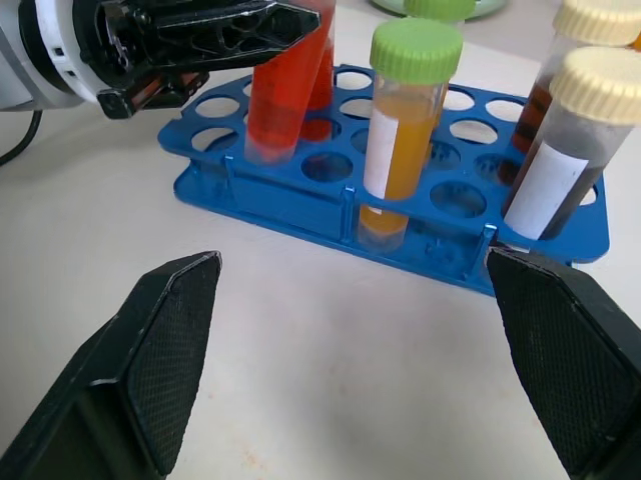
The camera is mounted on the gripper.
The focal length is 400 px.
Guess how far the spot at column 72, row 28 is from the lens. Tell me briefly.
It's 159 millimetres away.

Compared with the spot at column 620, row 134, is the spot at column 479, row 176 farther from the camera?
Yep

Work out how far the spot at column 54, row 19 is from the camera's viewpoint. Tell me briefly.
It's roughly 155 millimetres from the lens.

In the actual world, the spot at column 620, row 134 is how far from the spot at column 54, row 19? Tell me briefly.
Around 216 millimetres, point to point.

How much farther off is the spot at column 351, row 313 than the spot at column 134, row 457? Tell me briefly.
My estimate is 145 millimetres.

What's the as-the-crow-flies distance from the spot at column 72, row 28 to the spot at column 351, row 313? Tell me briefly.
Around 178 millimetres, point to point.

